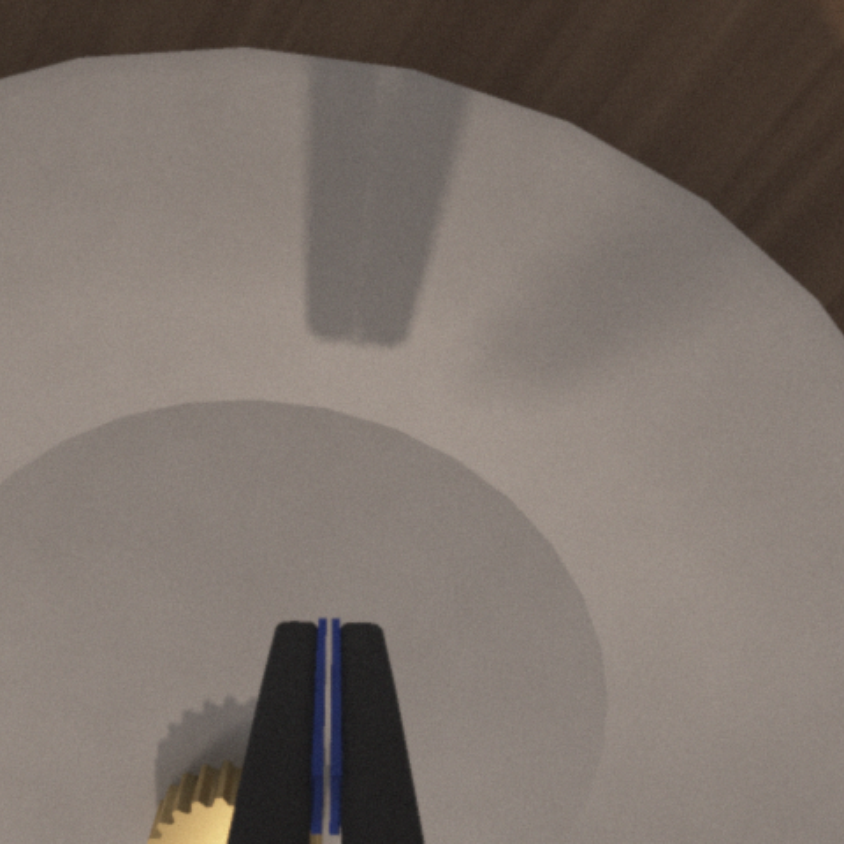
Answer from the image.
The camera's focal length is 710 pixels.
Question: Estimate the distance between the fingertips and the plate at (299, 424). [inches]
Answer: About 1.6 inches

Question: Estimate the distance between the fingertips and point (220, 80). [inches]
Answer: About 3.4 inches

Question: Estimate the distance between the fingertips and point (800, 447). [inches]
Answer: About 3.3 inches

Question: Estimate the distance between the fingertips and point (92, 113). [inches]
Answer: About 3.5 inches

